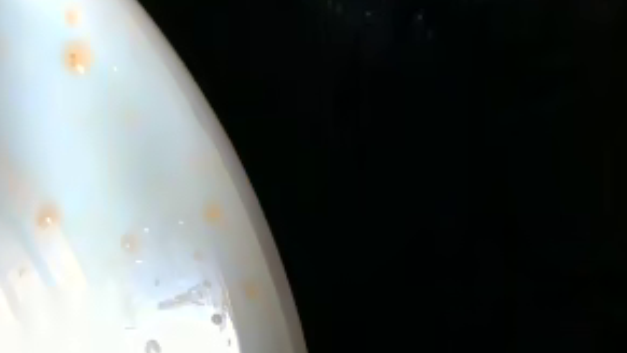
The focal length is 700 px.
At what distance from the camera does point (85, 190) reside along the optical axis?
10.3 centimetres

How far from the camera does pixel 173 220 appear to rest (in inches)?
4.01

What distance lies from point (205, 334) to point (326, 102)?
39mm

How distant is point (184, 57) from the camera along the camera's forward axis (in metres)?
0.10

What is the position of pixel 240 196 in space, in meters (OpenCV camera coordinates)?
(-0.011, 0.003, 0.100)

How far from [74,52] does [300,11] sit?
0.110 ft

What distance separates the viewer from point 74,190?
0.10 m

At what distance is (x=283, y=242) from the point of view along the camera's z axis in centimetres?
10.2

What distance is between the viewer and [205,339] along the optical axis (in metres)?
0.10

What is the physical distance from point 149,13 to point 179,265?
37mm

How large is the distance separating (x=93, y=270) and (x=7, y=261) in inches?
0.56

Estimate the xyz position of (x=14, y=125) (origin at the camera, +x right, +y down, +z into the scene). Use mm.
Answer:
(-45, -8, 103)

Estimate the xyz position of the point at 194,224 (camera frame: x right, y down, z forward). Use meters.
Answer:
(-0.017, 0.007, 0.102)

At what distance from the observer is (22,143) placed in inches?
4.07

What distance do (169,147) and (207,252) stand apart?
16mm

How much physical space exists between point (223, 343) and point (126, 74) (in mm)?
42

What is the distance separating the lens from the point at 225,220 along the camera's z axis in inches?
3.96

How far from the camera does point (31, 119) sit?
0.337ft
